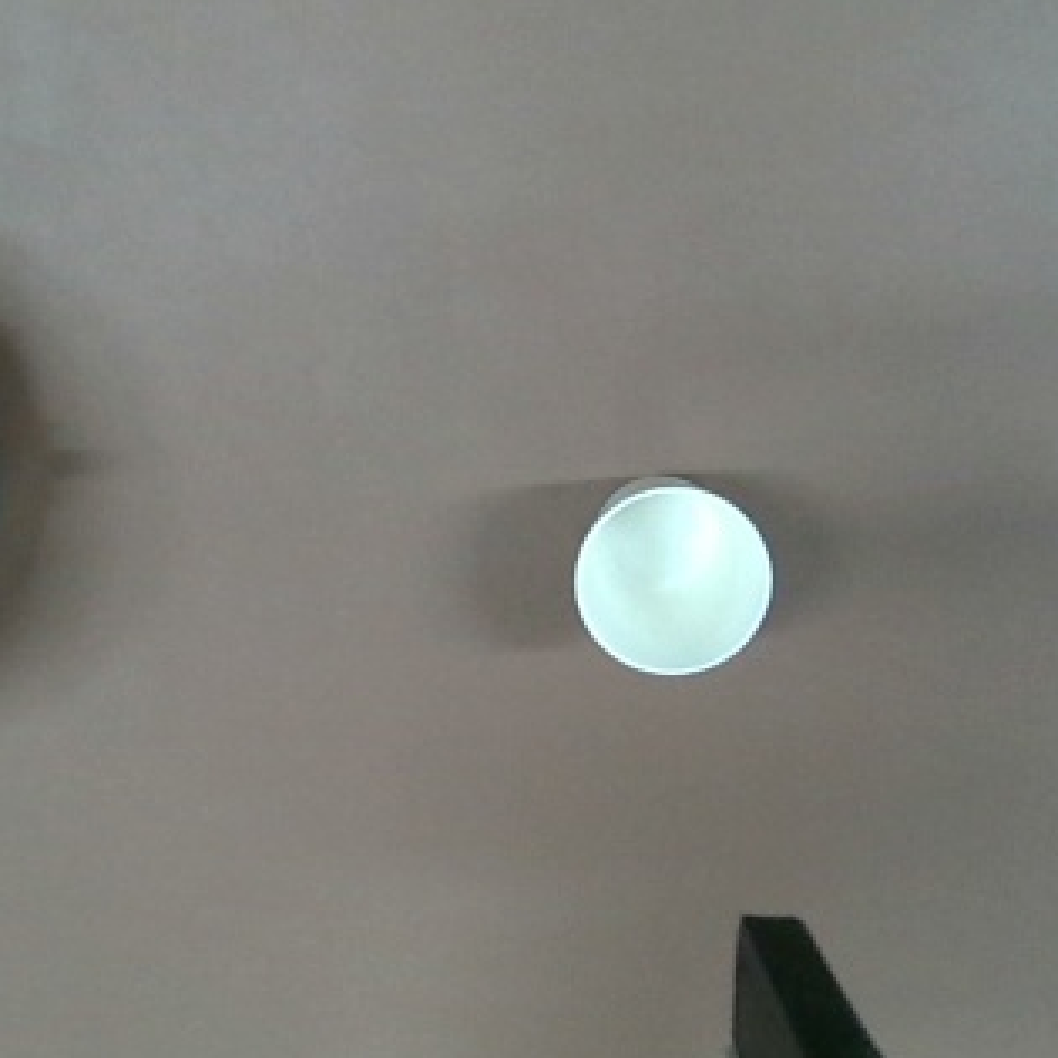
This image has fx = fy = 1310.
Question: Test: the white cup width greater than 4.5 cm?
Answer: yes

Question: What is the depth value of the white cup? No need to be exact.
Answer: 52 cm

